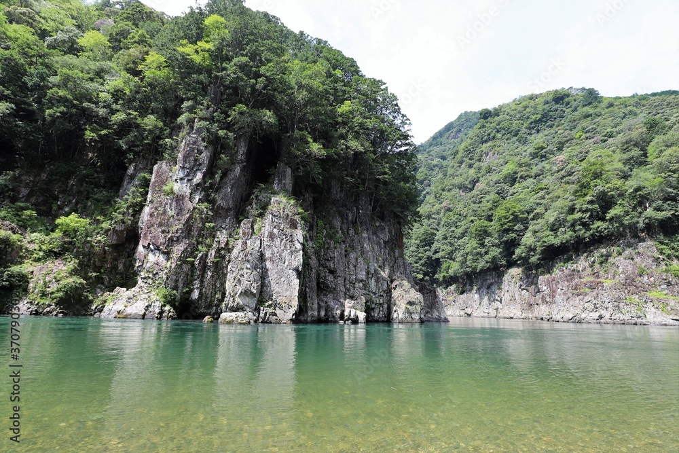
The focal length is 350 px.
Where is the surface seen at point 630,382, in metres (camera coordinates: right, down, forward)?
(7.63, 4.09, 9.10)

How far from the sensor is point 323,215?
36.6m

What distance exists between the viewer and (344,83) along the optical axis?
42875 mm

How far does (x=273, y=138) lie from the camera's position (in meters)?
34.4

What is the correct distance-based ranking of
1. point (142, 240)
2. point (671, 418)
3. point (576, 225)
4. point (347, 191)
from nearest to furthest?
point (671, 418), point (142, 240), point (347, 191), point (576, 225)

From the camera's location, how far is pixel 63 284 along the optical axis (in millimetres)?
24297

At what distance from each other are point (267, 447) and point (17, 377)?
20.7 ft

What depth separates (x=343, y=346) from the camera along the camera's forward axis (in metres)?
15.0

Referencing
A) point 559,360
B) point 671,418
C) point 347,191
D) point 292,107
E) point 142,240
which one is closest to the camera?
point 671,418

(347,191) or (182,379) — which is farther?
(347,191)

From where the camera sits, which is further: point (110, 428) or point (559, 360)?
point (559, 360)

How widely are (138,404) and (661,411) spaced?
9.65 meters

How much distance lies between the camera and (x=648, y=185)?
1913 inches

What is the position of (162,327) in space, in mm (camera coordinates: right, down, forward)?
(-9822, 5618, 19281)

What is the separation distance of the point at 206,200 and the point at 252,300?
388 inches

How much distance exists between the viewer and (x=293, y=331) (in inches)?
806

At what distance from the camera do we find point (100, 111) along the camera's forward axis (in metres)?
30.0

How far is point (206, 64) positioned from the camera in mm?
30844

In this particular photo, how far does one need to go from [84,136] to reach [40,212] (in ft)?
23.7

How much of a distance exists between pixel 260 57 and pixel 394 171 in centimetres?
2004

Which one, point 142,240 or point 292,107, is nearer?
point 142,240

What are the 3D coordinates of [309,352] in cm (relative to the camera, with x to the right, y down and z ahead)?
(-109, 464, 1276)

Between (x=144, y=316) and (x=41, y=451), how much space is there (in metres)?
23.5
